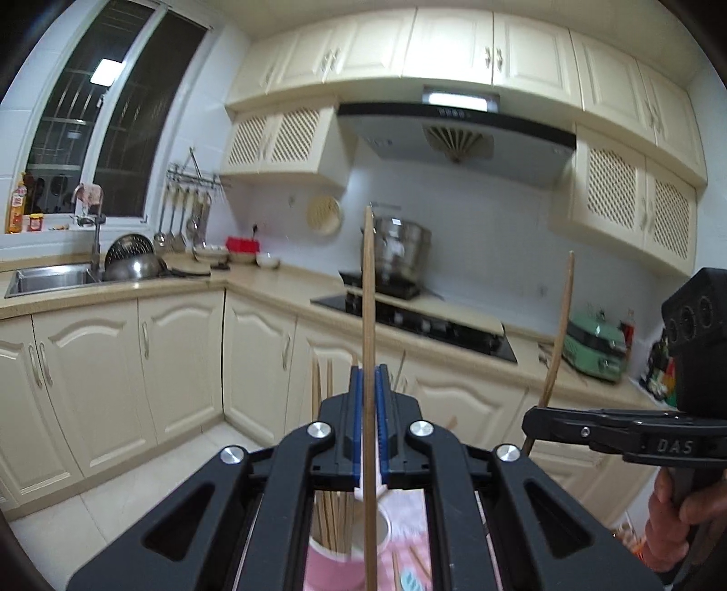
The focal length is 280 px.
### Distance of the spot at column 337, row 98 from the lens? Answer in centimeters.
109

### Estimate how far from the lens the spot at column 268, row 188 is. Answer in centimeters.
165

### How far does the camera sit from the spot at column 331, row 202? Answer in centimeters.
148

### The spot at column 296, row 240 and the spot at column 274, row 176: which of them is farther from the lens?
spot at column 296, row 240

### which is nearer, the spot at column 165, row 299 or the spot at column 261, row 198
spot at column 165, row 299

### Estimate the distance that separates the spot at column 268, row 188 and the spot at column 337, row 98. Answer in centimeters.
79

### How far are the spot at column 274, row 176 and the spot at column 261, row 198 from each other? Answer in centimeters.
38

